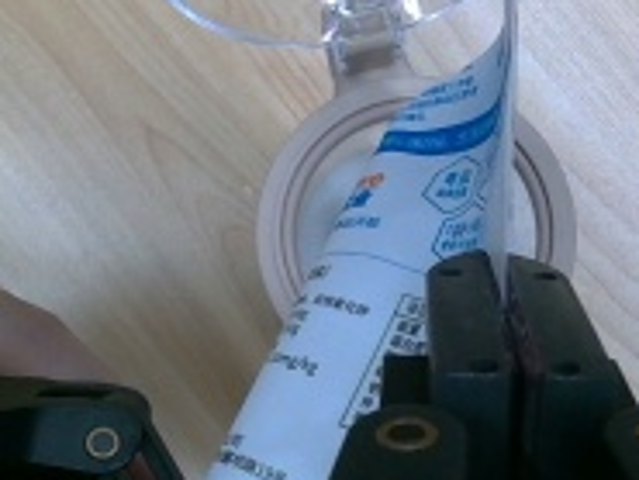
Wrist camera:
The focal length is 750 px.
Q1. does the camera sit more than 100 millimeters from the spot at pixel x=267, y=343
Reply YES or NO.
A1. YES

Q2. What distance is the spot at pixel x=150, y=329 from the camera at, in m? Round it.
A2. Estimated at 0.28 meters.

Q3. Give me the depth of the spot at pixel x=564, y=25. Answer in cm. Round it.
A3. The spot at pixel x=564, y=25 sits about 28 centimeters away.

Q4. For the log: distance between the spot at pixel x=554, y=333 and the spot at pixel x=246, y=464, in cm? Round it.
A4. Roughly 5 centimeters in a straight line.

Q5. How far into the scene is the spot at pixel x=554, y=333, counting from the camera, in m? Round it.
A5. Looks like 0.09 meters.

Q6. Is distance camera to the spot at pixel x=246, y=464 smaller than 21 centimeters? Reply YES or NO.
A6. YES

